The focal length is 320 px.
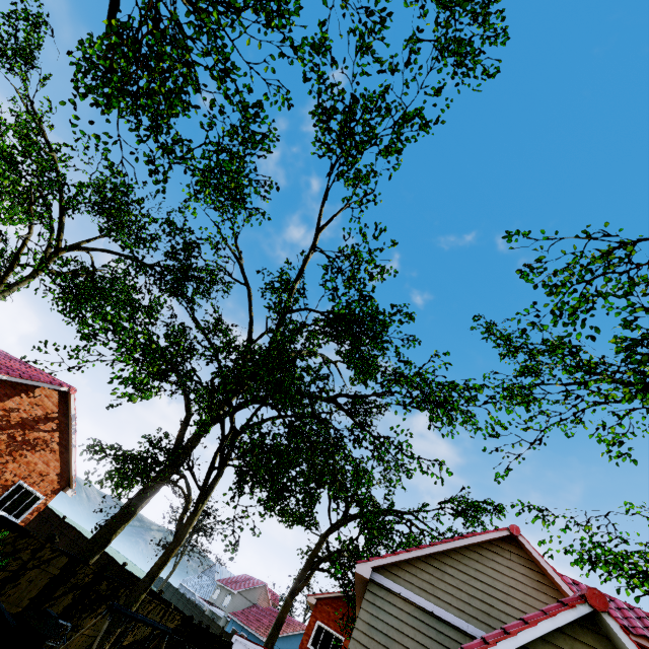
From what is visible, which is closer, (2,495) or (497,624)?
(497,624)

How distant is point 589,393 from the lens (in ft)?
23.8

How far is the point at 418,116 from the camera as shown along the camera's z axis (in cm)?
1450

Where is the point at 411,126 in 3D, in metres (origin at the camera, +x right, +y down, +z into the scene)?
(3.89, -8.89, 14.55)

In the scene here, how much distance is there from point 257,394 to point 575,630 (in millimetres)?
9056

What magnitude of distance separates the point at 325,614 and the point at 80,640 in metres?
16.4

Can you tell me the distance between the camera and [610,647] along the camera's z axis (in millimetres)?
5652

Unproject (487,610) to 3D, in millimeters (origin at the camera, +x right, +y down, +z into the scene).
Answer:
(4918, 8656, 9805)

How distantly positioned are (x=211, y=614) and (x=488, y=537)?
61945mm

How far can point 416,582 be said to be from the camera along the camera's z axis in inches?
411

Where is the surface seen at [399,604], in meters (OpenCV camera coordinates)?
(2.31, 8.69, 10.05)

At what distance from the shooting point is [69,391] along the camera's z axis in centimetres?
1686

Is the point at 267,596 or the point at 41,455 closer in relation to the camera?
the point at 41,455

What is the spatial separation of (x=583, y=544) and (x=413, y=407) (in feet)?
27.1

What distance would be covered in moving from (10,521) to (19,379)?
901cm

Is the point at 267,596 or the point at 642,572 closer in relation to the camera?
the point at 642,572

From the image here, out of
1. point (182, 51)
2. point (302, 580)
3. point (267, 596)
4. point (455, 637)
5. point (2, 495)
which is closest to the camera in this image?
point (182, 51)

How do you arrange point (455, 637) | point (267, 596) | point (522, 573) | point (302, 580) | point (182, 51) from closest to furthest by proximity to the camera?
point (182, 51) < point (455, 637) < point (522, 573) < point (302, 580) < point (267, 596)

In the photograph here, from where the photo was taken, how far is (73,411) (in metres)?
17.3

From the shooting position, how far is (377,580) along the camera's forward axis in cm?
1051

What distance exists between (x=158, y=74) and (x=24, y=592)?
45.0 feet

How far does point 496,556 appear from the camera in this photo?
35.5 ft

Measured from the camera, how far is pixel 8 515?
15992 millimetres
